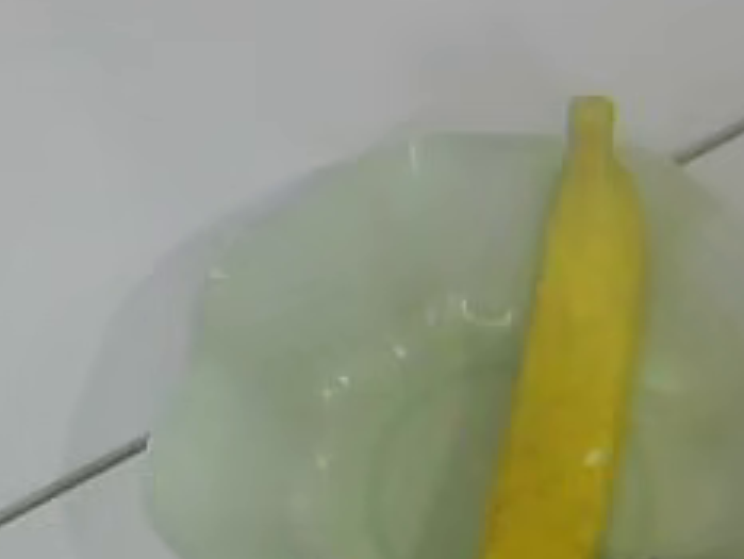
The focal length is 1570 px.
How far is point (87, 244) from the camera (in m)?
0.57
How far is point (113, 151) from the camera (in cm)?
58.7
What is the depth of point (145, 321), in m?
0.56
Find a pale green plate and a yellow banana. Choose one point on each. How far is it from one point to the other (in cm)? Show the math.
Pale green plate: at (327, 436), depth ≈ 52.5 cm
Yellow banana: at (569, 413), depth ≈ 49.6 cm
Gap across the image ≈ 8.0 cm
Depth gap = 52.5 − 49.6 = 2.9 cm
Distance = √(gap across the image² + depth gap²) = √(8.0² + 2.9²) = 8.5 cm
